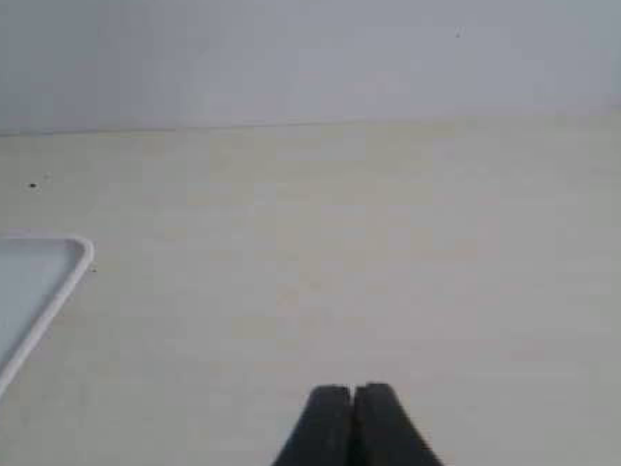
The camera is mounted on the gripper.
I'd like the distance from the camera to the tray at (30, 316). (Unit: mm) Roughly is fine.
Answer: 451
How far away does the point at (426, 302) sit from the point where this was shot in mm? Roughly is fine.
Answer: 426
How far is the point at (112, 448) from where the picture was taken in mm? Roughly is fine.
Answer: 353
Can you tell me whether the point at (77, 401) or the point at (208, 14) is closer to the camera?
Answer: point at (77, 401)
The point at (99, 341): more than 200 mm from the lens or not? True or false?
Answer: True
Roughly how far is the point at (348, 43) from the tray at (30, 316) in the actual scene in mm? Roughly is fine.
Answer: 357
